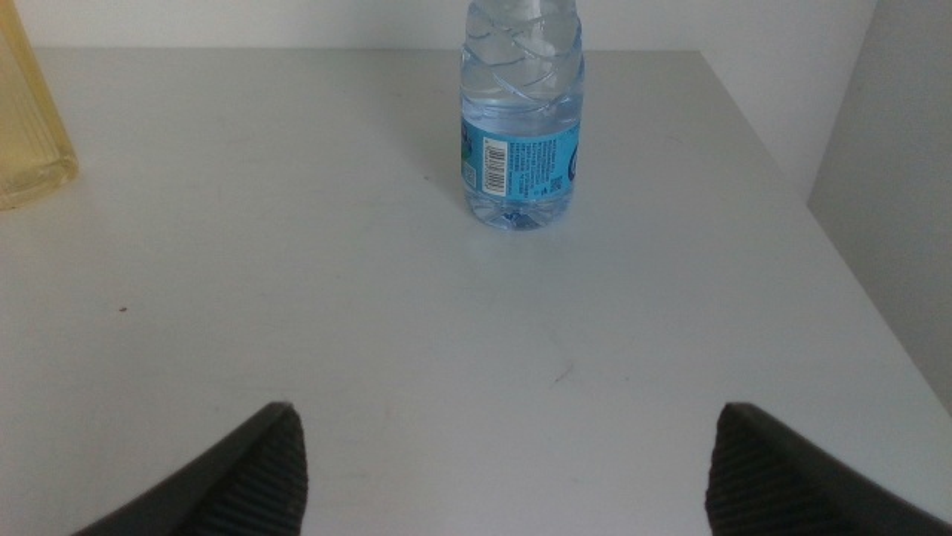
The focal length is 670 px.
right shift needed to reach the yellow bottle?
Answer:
No.
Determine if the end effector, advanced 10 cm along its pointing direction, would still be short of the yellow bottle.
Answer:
Yes.
